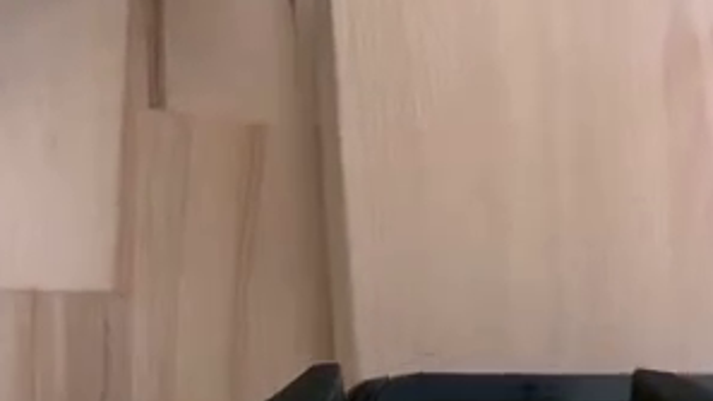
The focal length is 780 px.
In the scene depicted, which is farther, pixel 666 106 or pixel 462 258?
pixel 666 106

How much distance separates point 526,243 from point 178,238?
0.093 metres

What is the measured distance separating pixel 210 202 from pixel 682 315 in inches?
5.41

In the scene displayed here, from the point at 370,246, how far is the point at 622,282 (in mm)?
75

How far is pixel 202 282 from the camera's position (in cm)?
21.3

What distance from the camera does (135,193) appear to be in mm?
214

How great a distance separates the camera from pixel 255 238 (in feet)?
0.729

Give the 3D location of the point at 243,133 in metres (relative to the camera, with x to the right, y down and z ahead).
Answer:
(-0.032, -0.019, 0.230)

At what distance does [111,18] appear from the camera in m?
0.226

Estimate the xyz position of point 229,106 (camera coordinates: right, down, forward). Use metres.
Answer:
(-0.036, -0.027, 0.231)

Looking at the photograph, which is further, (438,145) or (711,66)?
(711,66)

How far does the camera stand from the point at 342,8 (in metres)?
0.199

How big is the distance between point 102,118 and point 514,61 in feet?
0.370

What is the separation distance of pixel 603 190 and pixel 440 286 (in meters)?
0.060

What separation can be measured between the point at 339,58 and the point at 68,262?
8.6 cm

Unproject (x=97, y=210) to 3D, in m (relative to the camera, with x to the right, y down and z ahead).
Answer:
(-0.067, 0.003, 0.209)

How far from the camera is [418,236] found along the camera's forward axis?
18.9 cm

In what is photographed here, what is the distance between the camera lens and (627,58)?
0.232 m

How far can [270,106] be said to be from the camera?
236 mm

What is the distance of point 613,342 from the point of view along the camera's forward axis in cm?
20.2
